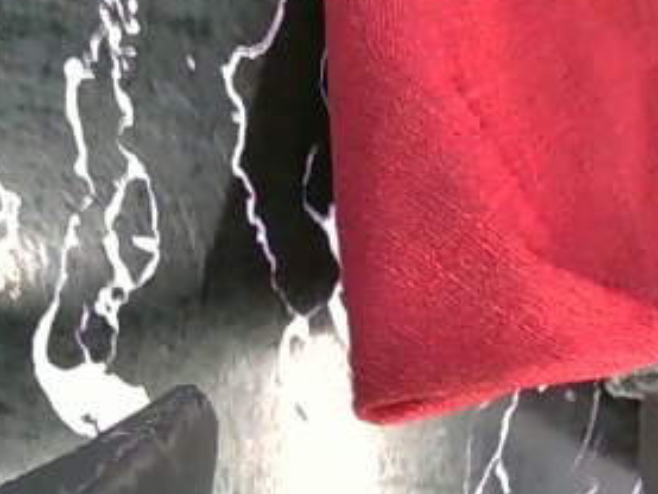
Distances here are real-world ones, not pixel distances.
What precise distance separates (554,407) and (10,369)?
153mm

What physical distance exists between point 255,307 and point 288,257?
14 mm

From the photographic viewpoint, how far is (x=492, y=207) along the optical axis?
0.584 ft

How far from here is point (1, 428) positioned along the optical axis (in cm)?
18.6

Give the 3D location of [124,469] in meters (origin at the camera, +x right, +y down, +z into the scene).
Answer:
(-0.023, 0.026, 0.108)

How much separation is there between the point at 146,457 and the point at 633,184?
18.1cm

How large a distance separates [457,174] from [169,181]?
62 millimetres

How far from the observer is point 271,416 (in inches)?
8.55

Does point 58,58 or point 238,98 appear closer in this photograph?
point 58,58

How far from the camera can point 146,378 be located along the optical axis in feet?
0.660

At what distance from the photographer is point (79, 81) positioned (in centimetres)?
19.2

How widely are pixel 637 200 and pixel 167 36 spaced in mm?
135

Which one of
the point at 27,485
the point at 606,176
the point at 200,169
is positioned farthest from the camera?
the point at 606,176

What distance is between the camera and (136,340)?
20.0cm

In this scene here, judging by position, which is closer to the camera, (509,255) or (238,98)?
(509,255)

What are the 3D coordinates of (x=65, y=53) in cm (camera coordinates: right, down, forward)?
(-5.1, -3.8, 19.0)

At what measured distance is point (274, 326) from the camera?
0.217 metres

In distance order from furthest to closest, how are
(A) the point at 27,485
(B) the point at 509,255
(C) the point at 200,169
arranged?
(C) the point at 200,169 > (B) the point at 509,255 > (A) the point at 27,485

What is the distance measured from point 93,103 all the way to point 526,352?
9.9 cm

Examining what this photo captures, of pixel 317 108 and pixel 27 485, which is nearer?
pixel 27 485

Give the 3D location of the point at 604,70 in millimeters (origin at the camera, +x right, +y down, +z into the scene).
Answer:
(76, -49, 250)

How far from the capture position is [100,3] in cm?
19.4

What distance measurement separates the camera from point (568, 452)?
0.271 metres
